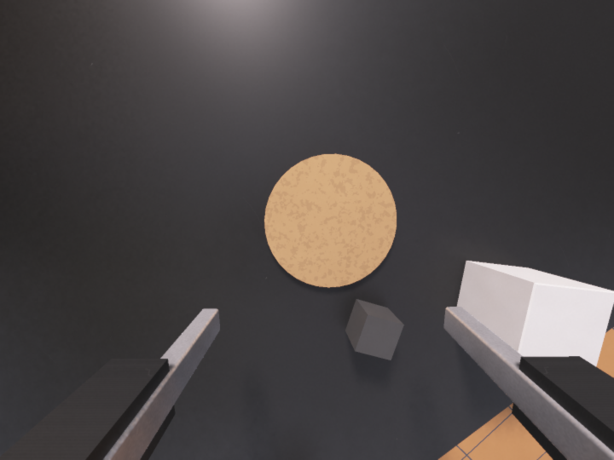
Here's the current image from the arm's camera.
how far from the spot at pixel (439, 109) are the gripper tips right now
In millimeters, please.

around 153 mm

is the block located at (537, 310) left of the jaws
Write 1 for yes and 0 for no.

0

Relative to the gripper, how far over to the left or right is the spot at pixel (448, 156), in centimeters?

8.6 cm to the right

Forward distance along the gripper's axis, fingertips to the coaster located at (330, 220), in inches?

around 2.0 in

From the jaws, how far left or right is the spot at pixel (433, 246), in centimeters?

7.9 cm to the right

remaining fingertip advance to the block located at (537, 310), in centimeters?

around 1.1 cm

